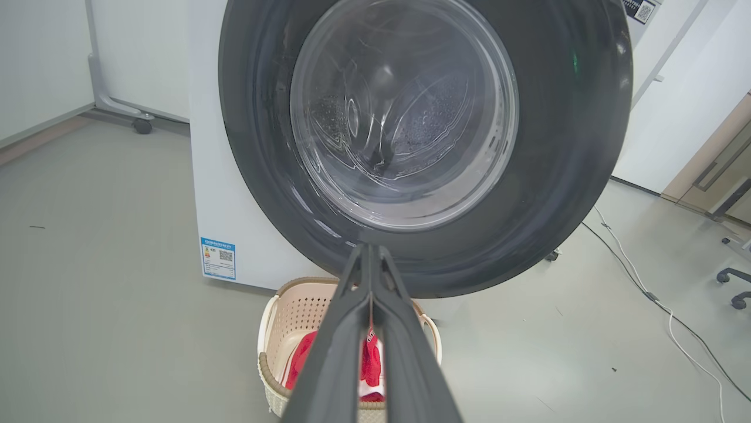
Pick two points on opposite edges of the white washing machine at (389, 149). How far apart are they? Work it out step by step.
Actual span ≈ 57.2 cm
Endpoints: (192, 149), (619, 149)
Apparent span = 619 − 192 = 427 px
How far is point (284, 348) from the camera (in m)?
0.564
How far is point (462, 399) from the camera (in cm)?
59.6
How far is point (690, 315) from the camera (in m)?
1.208
